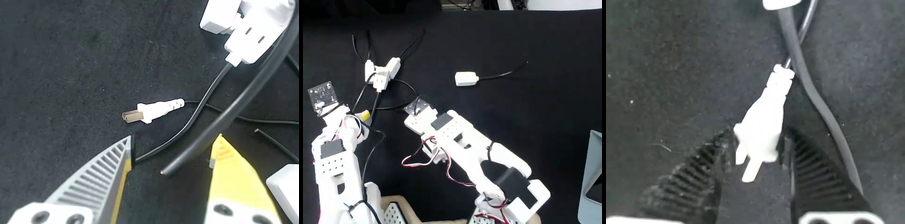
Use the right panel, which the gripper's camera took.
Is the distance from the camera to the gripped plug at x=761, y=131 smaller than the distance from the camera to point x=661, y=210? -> no
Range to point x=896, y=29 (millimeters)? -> 106
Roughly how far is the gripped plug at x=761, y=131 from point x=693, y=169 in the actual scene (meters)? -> 0.034
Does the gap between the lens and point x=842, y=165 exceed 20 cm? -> no
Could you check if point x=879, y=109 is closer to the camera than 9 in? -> yes
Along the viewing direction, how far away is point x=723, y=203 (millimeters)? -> 160
